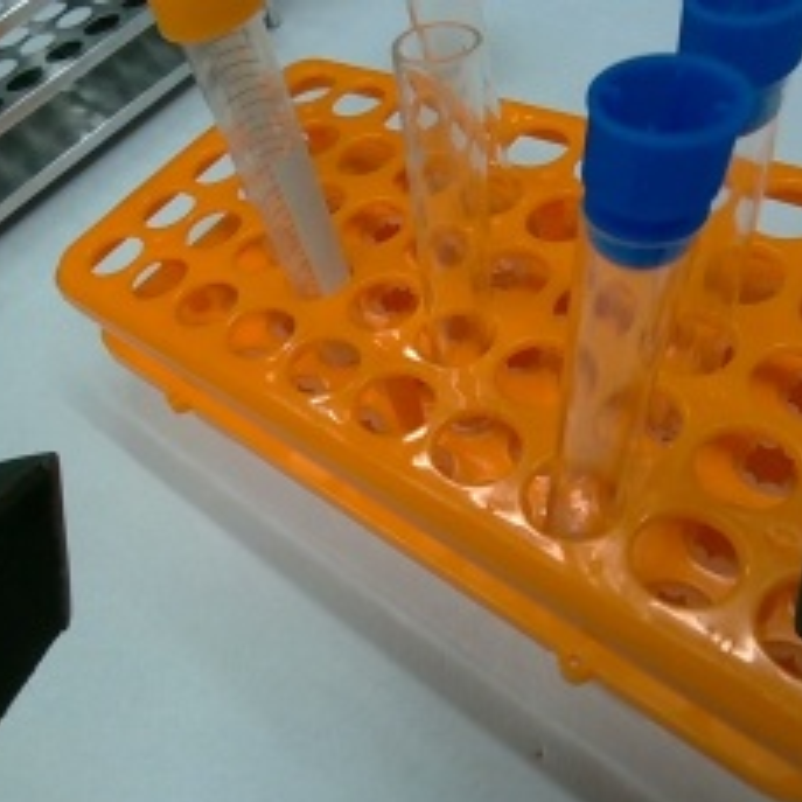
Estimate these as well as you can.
Input: In a 1x2 grid whose cells are indexed by decreasing x, which cell contains the blue cap located at (670, 103), column 1 or column 0?
Output: column 0
Input: If this photo were flipped horizontally, which side would the blue cap located at (670, 103) be on, left or right?
Output: left
